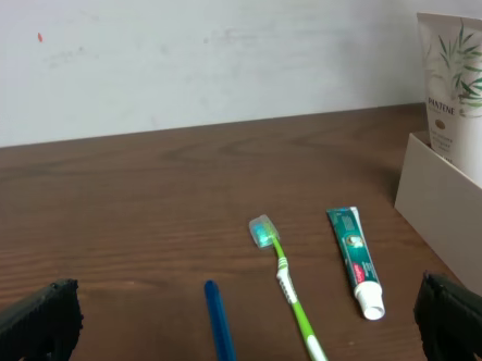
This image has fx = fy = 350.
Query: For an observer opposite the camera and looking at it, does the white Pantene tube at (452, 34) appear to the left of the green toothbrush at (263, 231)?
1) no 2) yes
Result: 2
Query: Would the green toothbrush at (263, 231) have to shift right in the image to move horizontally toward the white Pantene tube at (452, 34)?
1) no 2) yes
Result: 2
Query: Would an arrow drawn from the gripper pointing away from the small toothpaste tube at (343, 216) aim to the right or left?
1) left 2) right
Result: 1
